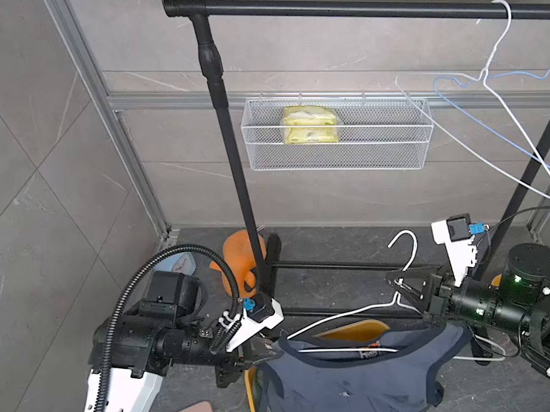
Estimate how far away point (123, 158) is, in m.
1.041
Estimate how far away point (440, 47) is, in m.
0.851
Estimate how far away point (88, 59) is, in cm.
85.3
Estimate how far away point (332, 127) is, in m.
0.901
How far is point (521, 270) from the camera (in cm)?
43.9
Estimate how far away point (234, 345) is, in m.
0.554
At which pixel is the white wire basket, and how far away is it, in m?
(300, 133), 0.879 m
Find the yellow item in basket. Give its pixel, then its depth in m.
(303, 125), 0.887 m
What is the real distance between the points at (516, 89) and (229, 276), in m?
0.829
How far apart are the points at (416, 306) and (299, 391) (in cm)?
27.9
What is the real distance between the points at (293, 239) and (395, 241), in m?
0.690
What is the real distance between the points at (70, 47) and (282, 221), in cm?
67.4
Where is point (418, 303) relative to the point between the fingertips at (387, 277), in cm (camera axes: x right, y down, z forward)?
4.0, 3.6, -2.9
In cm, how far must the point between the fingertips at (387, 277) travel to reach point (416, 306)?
6.3
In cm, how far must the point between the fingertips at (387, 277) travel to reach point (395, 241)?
6.4
